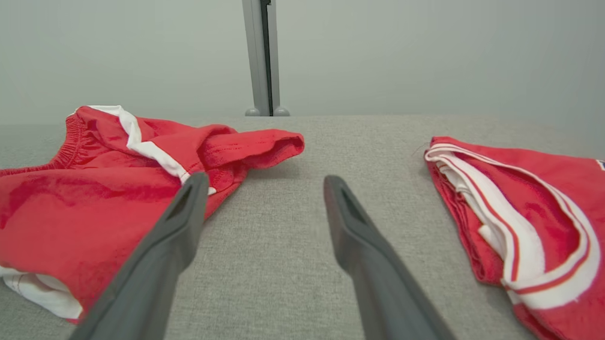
A string stretched from the shorts at (85, 206) to the jersey at (534, 224) would measure 31.8 cm.
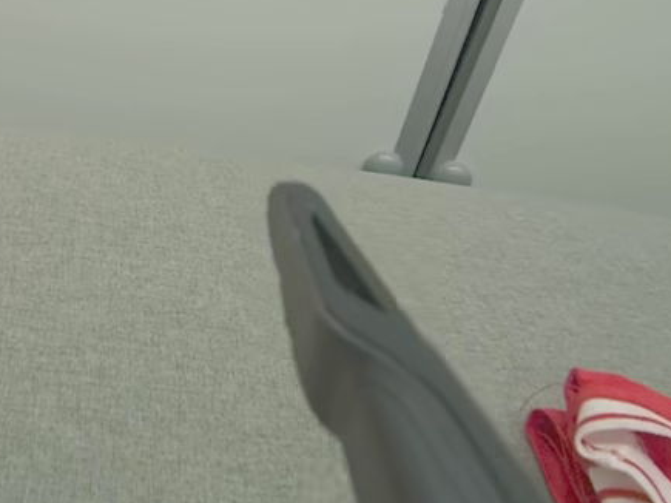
A string stretched from pixel (525, 219) to pixel (421, 278) would measure 12.1 cm.
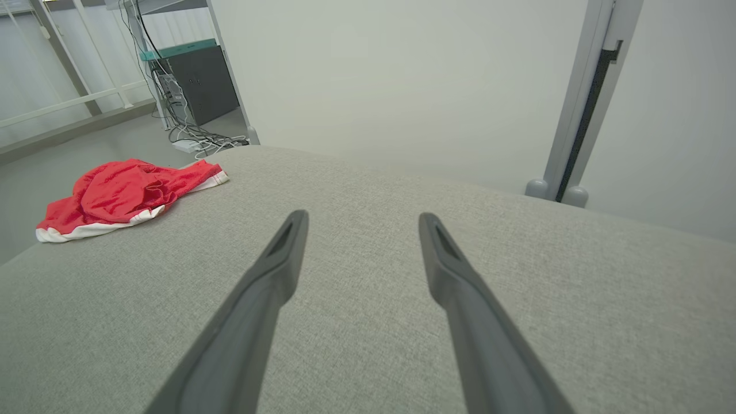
A string stretched from the garment at (127, 192) to pixel (566, 340) would measure 53.8 cm.
